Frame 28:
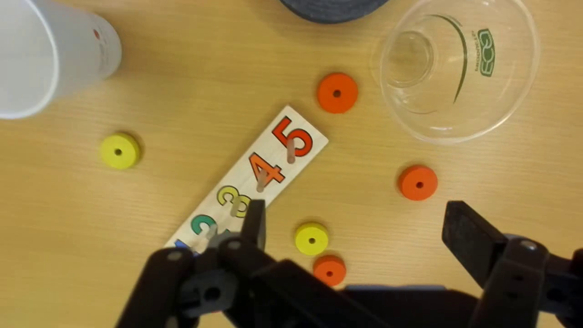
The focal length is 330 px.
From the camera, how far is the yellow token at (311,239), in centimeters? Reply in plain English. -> Around 37 cm.
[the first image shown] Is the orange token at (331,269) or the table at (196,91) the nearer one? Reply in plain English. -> The nearer one is the table.
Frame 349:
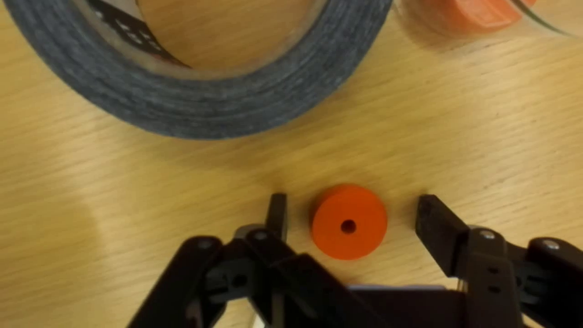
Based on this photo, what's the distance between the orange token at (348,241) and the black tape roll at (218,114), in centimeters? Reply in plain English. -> Looks like 9 cm.
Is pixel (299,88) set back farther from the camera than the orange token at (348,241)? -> no
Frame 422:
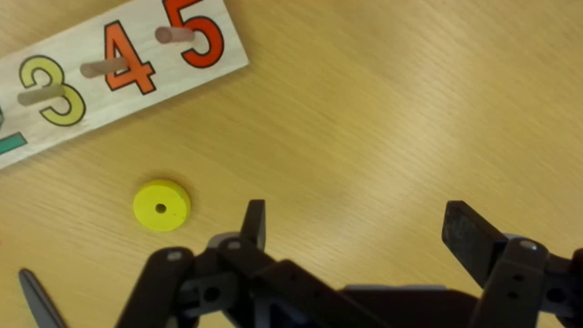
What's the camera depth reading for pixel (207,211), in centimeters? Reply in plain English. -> Somewhere near 24 cm.
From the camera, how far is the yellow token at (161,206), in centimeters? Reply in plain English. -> It's about 23 cm away.
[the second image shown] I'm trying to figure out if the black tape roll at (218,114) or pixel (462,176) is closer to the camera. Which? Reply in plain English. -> The black tape roll at (218,114) is nearer the lens.
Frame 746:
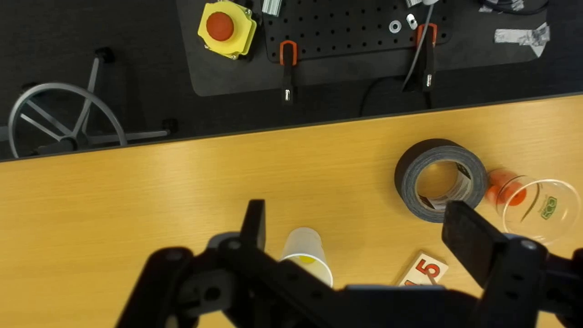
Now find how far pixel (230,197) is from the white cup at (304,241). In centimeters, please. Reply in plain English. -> Estimated: 15 cm.
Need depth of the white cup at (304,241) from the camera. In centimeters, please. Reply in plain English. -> It's about 51 cm away.
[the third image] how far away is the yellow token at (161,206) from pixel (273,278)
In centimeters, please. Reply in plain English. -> Roughly 16 cm.
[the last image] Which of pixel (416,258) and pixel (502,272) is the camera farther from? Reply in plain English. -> Pixel (416,258) is deeper.
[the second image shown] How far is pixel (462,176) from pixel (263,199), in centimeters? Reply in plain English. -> ~10 cm
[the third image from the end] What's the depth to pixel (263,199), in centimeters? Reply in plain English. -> It's roughly 16 cm from the lens.
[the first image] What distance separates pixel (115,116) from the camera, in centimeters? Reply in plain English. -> About 33 cm from the camera.
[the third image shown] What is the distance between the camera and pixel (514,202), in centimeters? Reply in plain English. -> The depth is 26 cm.
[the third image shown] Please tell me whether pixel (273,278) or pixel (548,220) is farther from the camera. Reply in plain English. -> Pixel (548,220), it's more distant.
